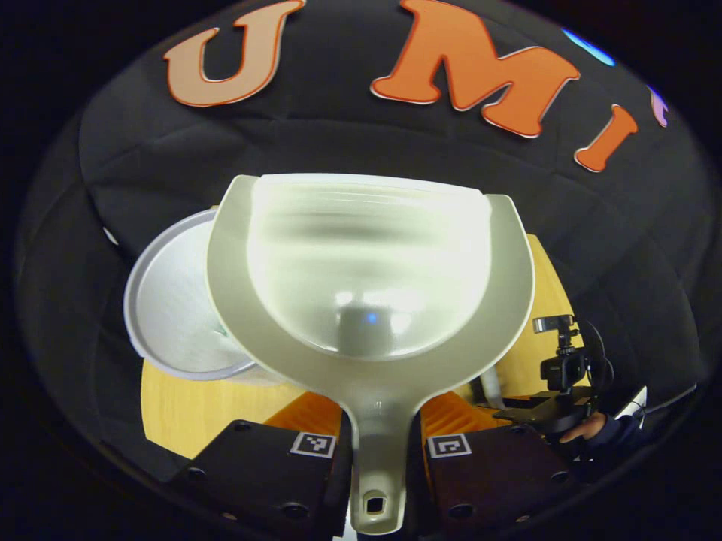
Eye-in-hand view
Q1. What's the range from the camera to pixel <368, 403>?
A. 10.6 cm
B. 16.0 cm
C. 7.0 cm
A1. A. 10.6 cm

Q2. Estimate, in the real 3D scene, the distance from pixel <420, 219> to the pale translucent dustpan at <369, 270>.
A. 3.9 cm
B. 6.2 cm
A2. B. 6.2 cm

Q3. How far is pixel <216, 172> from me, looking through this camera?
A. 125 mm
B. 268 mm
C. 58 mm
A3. B. 268 mm

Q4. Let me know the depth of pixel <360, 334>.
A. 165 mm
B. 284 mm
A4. A. 165 mm

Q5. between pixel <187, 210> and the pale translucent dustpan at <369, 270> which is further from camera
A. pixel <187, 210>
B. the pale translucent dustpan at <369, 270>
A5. A. pixel <187, 210>

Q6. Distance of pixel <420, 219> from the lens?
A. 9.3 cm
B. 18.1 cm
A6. B. 18.1 cm

